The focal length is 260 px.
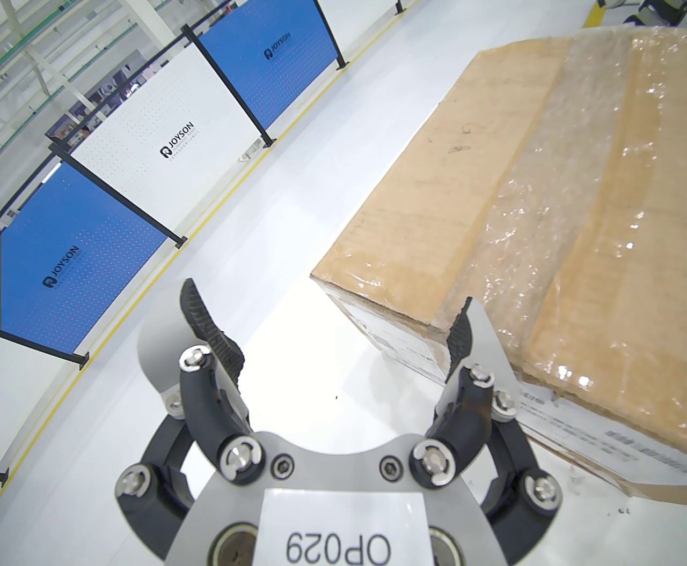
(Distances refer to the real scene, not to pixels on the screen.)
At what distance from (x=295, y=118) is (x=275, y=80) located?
404 millimetres

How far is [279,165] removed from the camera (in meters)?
2.377

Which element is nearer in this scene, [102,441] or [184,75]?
[102,441]

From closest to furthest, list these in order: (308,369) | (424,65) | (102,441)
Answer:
(308,369) < (102,441) < (424,65)

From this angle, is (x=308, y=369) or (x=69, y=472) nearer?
(x=308, y=369)

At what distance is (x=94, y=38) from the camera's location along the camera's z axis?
4.045m

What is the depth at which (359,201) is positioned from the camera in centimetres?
155.5

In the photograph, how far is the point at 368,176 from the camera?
164.4 cm

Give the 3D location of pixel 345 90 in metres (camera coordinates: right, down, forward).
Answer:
(0.123, -2.049, 2.570)

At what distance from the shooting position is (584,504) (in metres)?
0.479

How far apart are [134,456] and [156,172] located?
2.231 meters

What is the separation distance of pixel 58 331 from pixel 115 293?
53.3 centimetres

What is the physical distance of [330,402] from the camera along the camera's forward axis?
37.39 inches

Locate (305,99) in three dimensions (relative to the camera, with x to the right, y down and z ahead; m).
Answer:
(-0.332, -2.232, 2.951)

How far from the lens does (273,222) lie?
1898 mm

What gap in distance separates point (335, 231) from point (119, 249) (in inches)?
80.71

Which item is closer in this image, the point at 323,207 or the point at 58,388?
the point at 323,207

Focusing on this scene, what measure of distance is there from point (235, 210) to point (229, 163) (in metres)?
0.720

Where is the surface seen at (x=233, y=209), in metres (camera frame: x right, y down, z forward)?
(-0.926, -0.738, 2.361)

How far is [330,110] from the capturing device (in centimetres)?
247.0

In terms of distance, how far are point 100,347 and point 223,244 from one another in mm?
1525

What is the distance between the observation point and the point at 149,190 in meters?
2.256

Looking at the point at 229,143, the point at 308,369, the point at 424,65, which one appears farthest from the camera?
the point at 229,143
